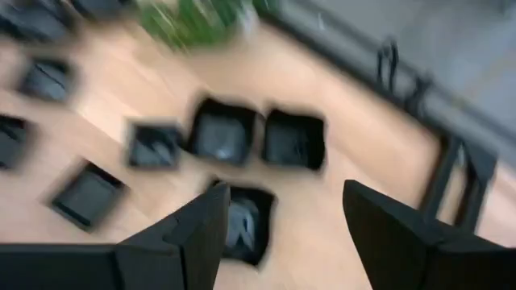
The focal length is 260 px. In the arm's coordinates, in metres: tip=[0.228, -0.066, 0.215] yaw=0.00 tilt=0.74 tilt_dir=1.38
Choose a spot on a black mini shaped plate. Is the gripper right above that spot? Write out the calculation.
Black mini shaped plate: pixel (89, 196)
Spot straight below the gripper: (236, 226)
Error right in the picture ≈ -0.173 m
Error up in the picture ≈ 0.031 m
Picture right, in the arm's axes = (cos(yaw), sin(yaw)) = (cos(0.00), sin(0.00)) = (1.000, 0.000)
Picture up, in the arm's axes = (-sin(yaw), cos(yaw)) = (0.000, 1.000)
Move = error right × picture right + error up × picture up = -0.173 × (1.000, 0.000) + 0.031 × (0.000, 1.000) = (-0.173, 0.031) m
Target = tip + move = (0.228, -0.066) + (-0.173, 0.031) = (0.055, -0.035) m
Distance to move = √((-0.173)² + 0.031²) = 0.176 m
Lined up (within 0.02 m)? 0.176 ≥ 0.02, so no
